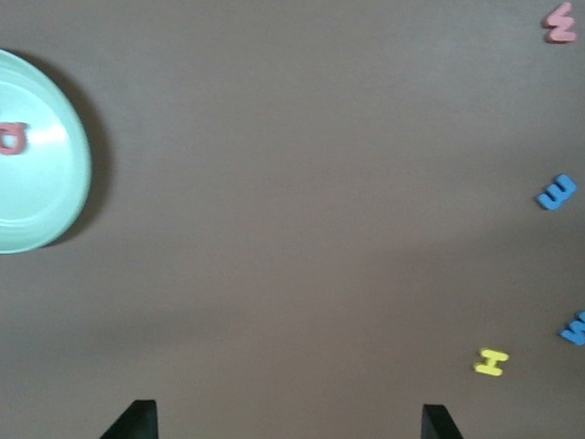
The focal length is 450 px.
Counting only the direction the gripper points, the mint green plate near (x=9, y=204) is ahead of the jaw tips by 12.0 in.
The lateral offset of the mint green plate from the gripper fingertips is 12.2 in to the left.
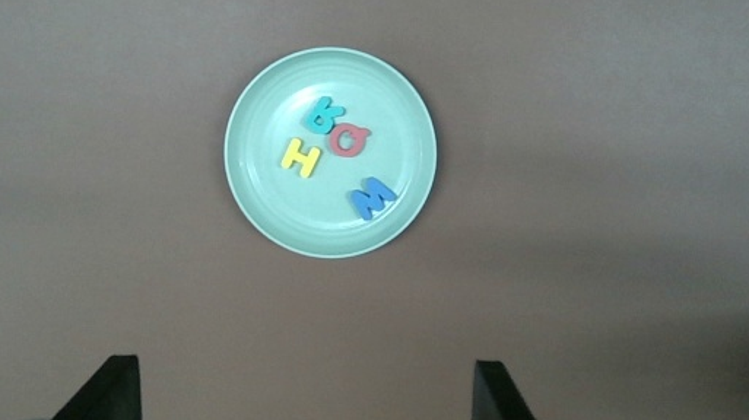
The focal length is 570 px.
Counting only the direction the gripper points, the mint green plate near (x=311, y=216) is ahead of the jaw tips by 15.6 in.
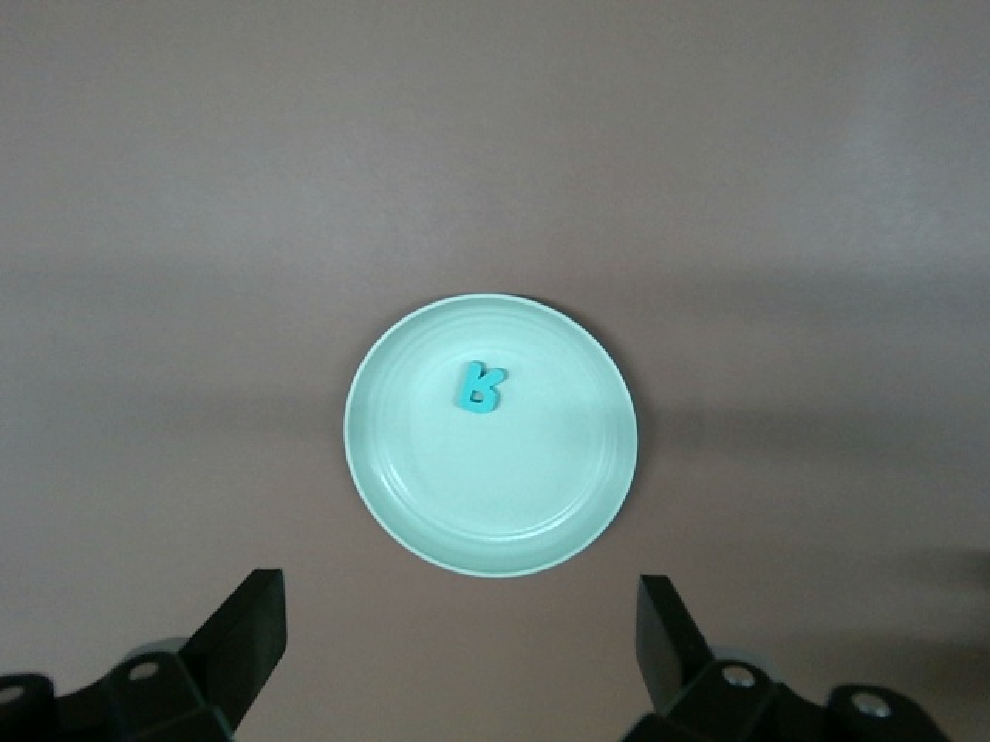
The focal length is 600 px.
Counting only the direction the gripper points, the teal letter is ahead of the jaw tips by 10.1 in.
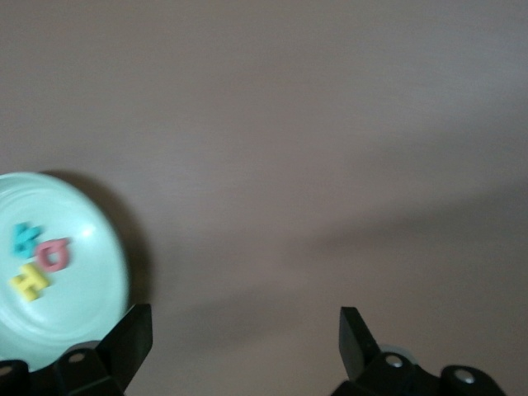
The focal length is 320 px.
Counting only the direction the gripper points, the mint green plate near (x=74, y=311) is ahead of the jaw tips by 6.0 in.
